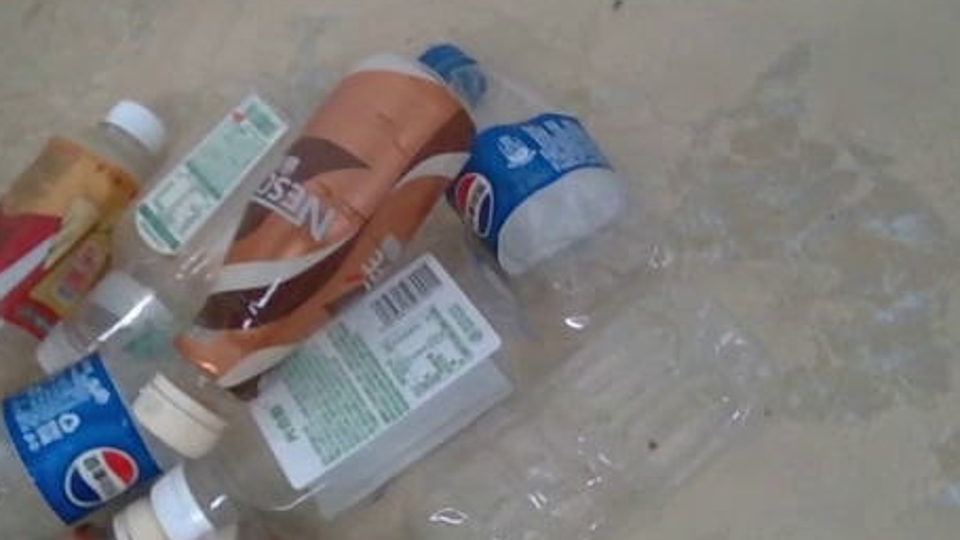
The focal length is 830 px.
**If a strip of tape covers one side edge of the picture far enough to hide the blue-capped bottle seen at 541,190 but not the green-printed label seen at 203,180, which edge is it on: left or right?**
Right.

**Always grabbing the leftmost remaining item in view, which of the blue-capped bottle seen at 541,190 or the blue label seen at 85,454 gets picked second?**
The blue-capped bottle.

